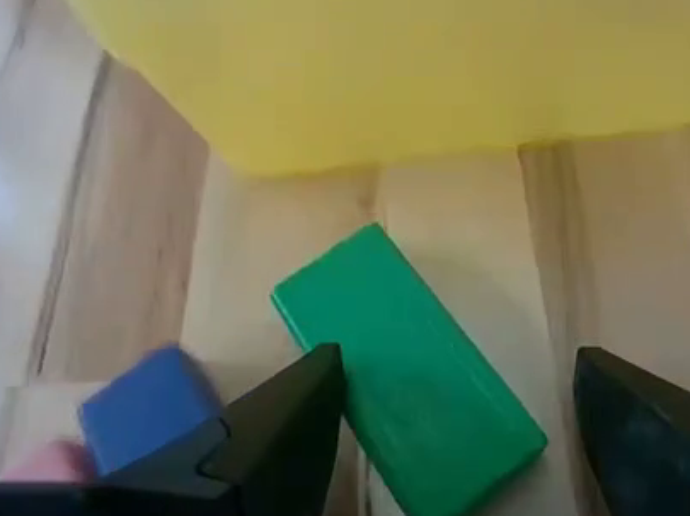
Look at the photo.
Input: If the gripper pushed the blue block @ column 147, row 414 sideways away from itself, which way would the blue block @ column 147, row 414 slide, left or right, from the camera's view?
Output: Left
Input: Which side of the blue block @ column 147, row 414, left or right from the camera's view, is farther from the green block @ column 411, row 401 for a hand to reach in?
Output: Left
